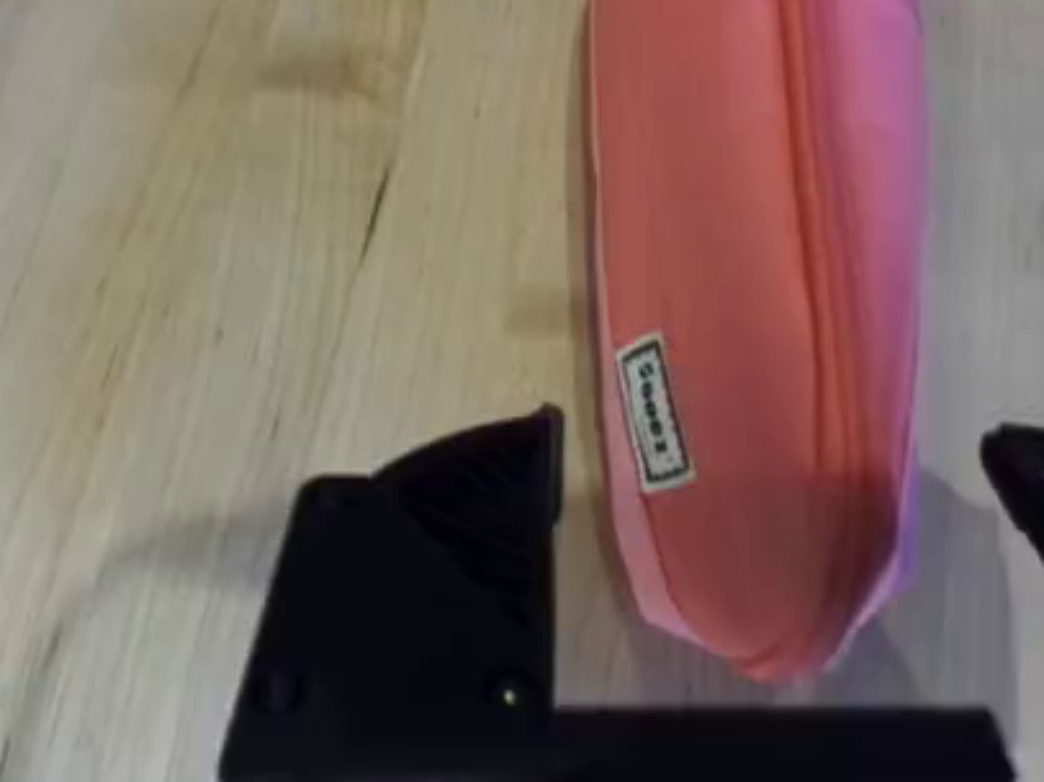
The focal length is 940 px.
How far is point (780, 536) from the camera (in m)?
0.190
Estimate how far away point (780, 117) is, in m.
0.210
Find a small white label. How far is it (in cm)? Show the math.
Pixel: (651, 410)
Edges: (638, 341), (669, 487)
Size in the image = √((669 - 638)² + (487 - 341)²) = 149 px
True size ≈ 3.6 cm
Depth = focal length × true size / size in the image = 940 × 3.6 / 149 = 22.7 cm
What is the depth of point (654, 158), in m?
0.228
